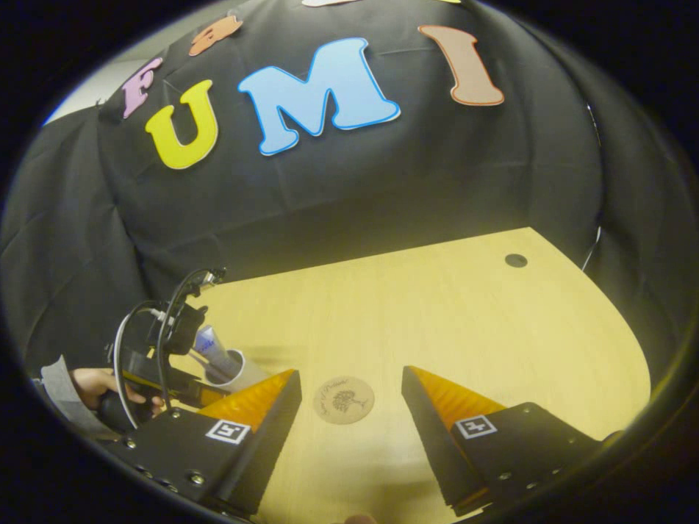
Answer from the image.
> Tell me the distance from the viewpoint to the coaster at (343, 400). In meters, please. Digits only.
0.28
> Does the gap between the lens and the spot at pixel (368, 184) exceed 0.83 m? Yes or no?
no
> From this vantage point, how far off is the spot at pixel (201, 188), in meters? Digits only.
0.58
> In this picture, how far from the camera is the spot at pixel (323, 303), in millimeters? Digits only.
503
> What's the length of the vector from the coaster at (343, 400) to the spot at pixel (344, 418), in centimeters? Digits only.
3
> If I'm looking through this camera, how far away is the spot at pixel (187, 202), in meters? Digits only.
0.61
